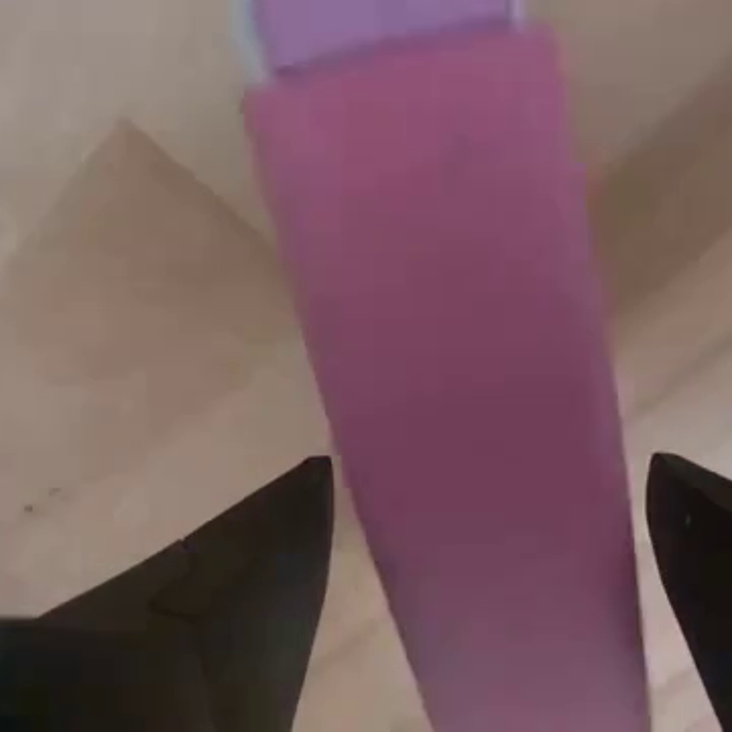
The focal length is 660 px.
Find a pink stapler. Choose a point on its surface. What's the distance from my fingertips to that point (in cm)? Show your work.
Where the fingertips would meet: pixel (498, 481), depth: about 10.9 cm
Pink stapler: pixel (442, 348), depth: about 7.1 cm
Ahead = object depth - fingertip depth = 7.1 - 10.9 = -3.8 cm
Right of the fingertips: about -1.0 cm
Down from the fingertips: about -2.1 cm
Straight-line distance = sqrt(ahead^2 + right^2 + down^2) = sqrt((-3.8)^2 + (-1.0)^2 + (-2.1)^2) = 4.5 cm
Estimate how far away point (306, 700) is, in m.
0.19
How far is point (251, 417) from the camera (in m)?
0.14
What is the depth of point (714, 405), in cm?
15.4
